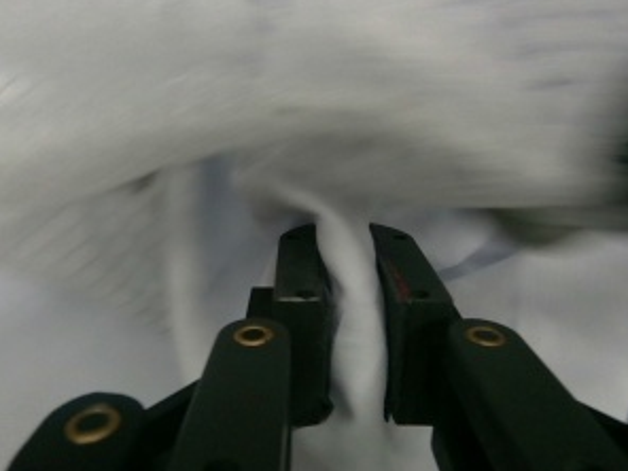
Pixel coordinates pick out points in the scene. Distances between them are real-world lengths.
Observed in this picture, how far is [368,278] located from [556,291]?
130mm

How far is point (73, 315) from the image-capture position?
6.28 inches

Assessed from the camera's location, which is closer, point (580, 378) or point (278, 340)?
point (278, 340)

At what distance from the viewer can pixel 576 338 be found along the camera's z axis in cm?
18.2

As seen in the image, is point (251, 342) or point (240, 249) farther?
point (240, 249)

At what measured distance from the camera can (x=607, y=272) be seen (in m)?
0.20

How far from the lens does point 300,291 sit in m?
0.08

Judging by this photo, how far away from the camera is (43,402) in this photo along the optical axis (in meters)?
0.15

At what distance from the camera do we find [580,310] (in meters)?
0.19

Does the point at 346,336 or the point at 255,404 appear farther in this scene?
the point at 346,336

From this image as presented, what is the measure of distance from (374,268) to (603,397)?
0.14m

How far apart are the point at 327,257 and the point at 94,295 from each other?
105 millimetres

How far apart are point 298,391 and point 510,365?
3.4cm

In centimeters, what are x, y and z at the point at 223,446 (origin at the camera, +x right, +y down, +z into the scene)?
(-1.0, 2.3, 4.9)

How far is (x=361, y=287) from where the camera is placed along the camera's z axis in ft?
0.29

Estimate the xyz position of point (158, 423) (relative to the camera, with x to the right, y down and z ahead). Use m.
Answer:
(-0.021, 0.025, 0.059)

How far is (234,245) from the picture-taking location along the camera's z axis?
0.487 feet
